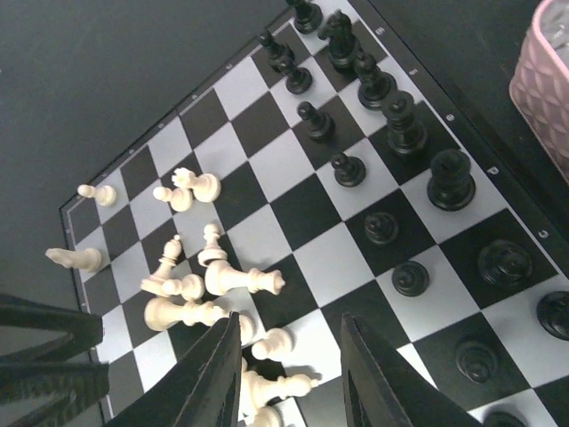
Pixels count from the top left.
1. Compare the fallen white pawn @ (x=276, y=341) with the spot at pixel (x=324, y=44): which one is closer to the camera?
fallen white pawn @ (x=276, y=341)
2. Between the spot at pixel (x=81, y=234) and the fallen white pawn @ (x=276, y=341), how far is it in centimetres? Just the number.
18.6
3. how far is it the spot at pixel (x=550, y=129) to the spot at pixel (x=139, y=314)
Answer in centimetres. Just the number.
24.1
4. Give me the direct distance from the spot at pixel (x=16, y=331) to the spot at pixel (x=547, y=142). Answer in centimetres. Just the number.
41.1
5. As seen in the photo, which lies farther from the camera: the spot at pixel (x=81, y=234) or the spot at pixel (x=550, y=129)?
spot at pixel (x=81, y=234)
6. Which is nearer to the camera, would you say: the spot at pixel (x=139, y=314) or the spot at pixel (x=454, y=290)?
spot at pixel (x=454, y=290)
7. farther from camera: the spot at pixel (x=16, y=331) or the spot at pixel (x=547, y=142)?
spot at pixel (x=16, y=331)
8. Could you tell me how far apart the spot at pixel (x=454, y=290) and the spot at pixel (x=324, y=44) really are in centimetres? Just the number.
14.7
